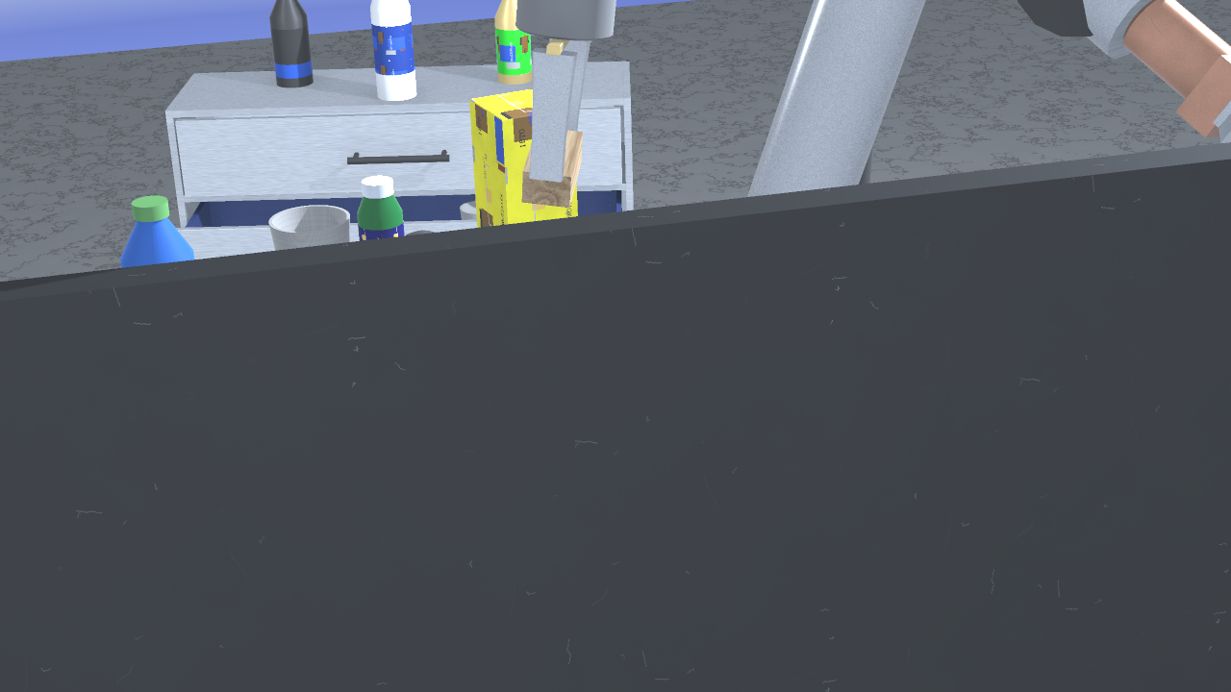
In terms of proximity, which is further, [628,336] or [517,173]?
[517,173]

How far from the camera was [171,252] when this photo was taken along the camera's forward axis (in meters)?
1.531

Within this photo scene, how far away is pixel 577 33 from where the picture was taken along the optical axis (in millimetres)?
1146

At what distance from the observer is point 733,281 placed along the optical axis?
0.735 meters

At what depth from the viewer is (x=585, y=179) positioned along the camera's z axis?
2768mm

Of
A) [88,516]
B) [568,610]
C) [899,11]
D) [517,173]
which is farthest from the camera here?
[517,173]

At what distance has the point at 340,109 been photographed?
2734 millimetres

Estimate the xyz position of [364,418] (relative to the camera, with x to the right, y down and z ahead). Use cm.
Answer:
(-10.0, 2.9, 71.8)

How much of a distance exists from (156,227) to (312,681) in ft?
2.775

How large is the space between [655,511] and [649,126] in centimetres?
417.6

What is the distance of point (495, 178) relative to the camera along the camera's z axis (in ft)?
5.271

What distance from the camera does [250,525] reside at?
2.377 ft

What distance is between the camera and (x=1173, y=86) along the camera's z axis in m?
1.219

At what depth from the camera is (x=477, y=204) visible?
1662mm

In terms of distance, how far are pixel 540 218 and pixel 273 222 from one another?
24.9 cm

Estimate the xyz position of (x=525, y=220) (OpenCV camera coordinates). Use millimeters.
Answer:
(-80, -112, 1610)

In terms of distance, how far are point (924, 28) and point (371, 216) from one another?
4.301m

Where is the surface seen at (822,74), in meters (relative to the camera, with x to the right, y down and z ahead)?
(0.131, -0.172, 1.145)

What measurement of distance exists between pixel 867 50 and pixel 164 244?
26.62 inches

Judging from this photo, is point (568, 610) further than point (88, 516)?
Yes

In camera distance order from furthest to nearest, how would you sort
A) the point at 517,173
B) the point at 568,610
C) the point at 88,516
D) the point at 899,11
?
the point at 517,173, the point at 899,11, the point at 568,610, the point at 88,516

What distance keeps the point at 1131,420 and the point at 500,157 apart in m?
0.865

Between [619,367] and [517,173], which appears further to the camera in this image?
[517,173]
